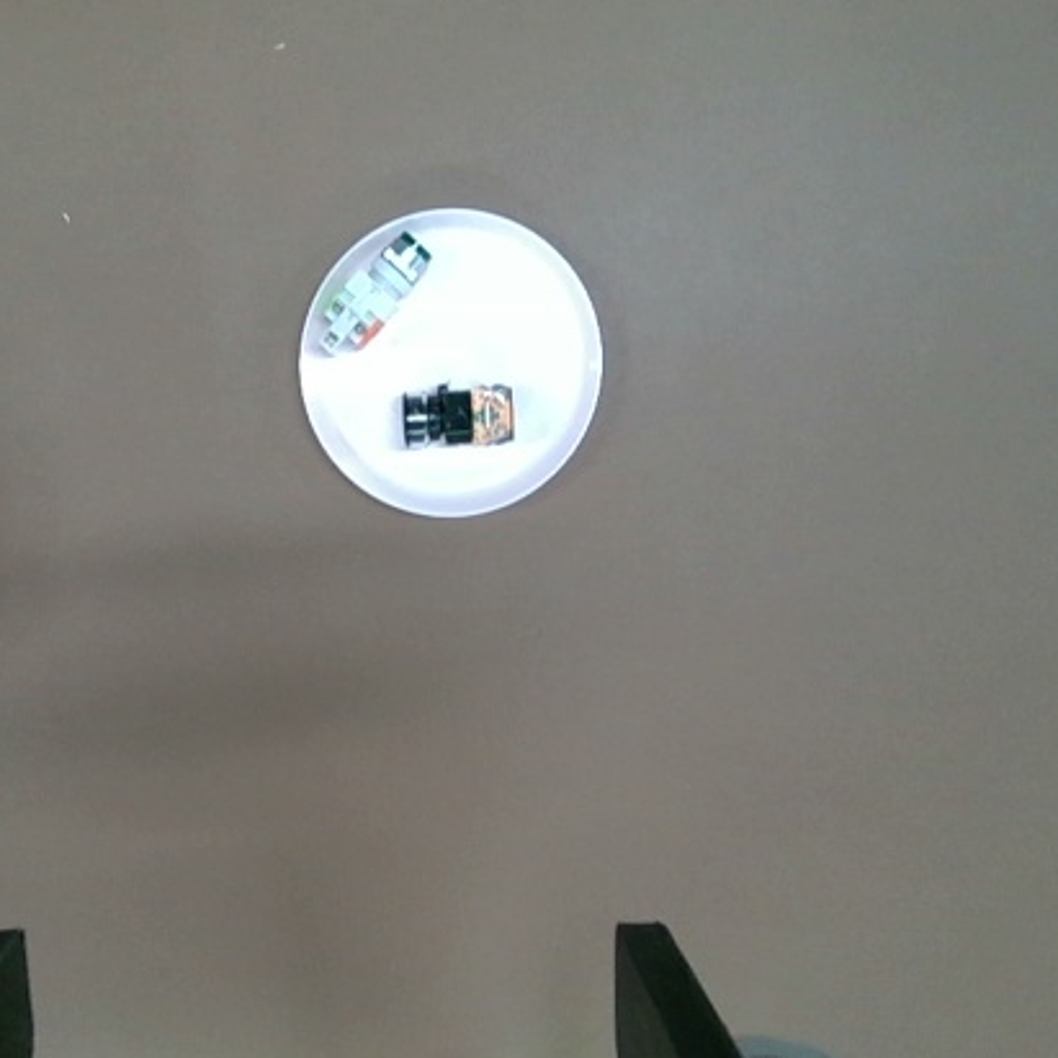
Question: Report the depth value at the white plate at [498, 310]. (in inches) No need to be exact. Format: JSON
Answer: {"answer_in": 24}

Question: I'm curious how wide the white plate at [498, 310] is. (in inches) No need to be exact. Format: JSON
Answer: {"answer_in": 7}

